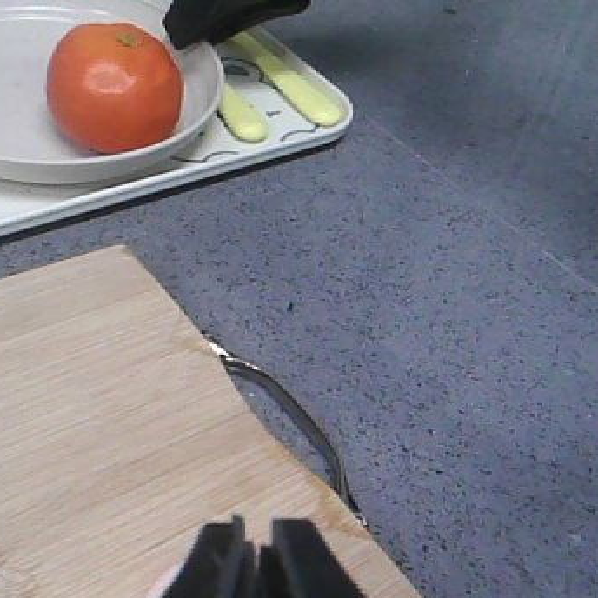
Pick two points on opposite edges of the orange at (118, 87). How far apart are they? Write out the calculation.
Physical span ≈ 6.9 cm
Endpoints: (45, 92), (183, 84)
Span in the image = √((183 − 45)² + (92 − 84)²) = 138 px
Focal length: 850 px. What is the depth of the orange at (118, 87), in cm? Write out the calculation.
Depth = focal length × physical span / span in the image = 850 × 6.9 / 138 = 42.5 cm
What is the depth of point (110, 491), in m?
0.307
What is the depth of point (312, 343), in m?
0.394
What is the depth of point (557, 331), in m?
0.425
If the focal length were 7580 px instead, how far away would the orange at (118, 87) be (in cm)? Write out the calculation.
Depth = focal length × physical span / span in the image = 7580 × 6.9 / 138 = 379.0 cm
